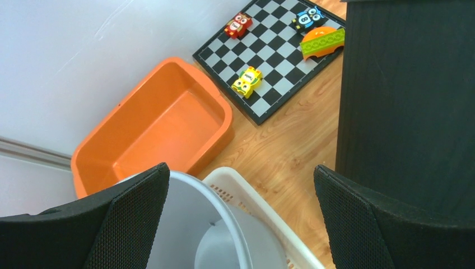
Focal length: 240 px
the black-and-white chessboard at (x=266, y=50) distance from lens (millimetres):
609
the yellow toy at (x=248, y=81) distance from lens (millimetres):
572
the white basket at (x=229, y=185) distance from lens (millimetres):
464
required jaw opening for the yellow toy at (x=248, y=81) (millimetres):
51
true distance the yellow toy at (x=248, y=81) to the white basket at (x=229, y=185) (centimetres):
25
